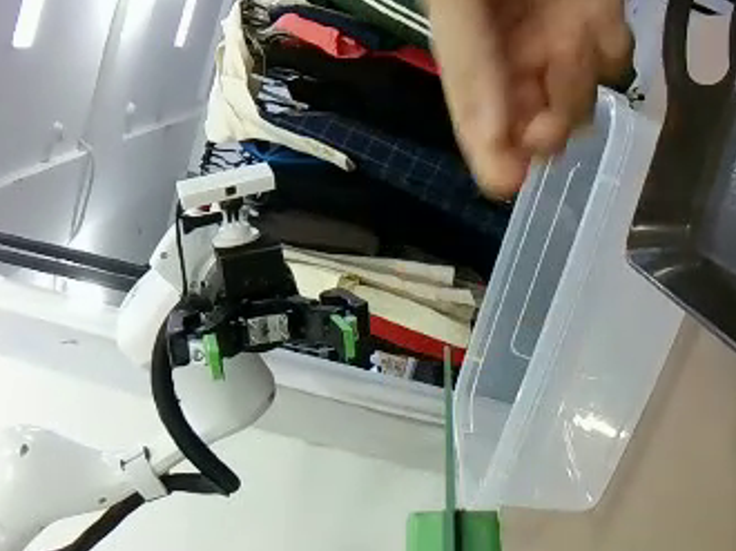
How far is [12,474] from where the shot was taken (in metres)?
0.74

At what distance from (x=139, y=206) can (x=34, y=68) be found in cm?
223.2

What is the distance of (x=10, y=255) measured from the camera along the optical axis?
7.025ft

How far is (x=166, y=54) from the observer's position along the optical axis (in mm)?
5034

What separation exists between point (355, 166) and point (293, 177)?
16.5 centimetres

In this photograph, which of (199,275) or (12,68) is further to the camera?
(12,68)

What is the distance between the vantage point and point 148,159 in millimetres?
5301

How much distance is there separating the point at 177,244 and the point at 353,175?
1.18 m

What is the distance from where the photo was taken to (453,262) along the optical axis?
1912 mm

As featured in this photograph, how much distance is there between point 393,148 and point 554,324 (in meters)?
1.25

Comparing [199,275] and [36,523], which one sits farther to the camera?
[36,523]

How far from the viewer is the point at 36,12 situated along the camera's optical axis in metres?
3.02

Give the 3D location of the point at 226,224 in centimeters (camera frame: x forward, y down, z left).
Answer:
(64.7, -4.2, 11.5)

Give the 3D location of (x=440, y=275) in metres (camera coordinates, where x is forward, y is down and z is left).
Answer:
(1.896, -0.001, -0.171)

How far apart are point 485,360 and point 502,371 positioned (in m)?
0.02

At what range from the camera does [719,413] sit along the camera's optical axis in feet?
1.48

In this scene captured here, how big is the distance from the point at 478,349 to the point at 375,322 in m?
1.29

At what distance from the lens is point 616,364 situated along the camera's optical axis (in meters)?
0.53

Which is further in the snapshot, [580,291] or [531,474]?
[531,474]

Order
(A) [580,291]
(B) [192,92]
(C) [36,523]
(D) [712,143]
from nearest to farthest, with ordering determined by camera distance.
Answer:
(D) [712,143]
(A) [580,291]
(C) [36,523]
(B) [192,92]

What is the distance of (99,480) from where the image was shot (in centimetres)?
77.8

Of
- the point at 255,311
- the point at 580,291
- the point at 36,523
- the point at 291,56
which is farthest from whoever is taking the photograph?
the point at 291,56

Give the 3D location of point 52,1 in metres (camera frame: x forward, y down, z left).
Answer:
(3.149, -1.185, 1.367)
